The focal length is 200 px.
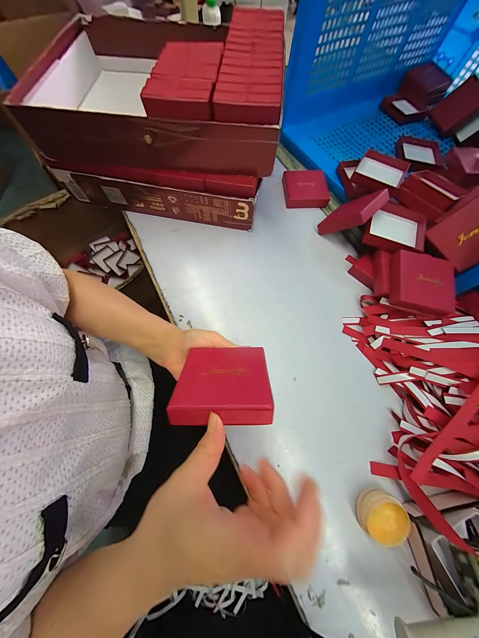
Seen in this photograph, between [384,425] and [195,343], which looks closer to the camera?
[195,343]

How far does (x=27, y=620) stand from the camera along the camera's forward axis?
0.521ft

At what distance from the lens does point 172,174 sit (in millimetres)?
356

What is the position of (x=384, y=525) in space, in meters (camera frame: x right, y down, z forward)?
(0.180, 0.257, 0.254)

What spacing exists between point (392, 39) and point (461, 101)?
0.727 ft

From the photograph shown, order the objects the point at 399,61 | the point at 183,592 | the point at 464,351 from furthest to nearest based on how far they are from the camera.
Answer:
the point at 183,592 > the point at 399,61 > the point at 464,351

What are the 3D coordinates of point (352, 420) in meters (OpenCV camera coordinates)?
(0.174, 0.157, 0.316)

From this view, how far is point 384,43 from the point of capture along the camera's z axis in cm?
47.4

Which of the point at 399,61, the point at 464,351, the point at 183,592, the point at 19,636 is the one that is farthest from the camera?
the point at 183,592

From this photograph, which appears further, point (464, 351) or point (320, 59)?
point (320, 59)

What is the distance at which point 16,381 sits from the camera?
0.155 m

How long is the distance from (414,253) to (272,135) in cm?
28.7

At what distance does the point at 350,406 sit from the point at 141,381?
34.8cm

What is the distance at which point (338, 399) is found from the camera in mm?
333

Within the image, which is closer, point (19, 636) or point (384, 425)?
point (19, 636)

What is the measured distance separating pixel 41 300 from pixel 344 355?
1.376ft

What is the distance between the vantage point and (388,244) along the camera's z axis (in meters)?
0.344

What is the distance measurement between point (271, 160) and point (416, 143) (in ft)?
1.527

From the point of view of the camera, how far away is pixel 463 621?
0.202m

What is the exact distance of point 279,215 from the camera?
0.447 metres

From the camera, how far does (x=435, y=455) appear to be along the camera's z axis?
0.271 meters

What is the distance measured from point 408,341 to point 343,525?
0.273 m

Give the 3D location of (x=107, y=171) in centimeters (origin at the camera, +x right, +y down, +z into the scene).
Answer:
(-23.8, -26.5, 36.8)
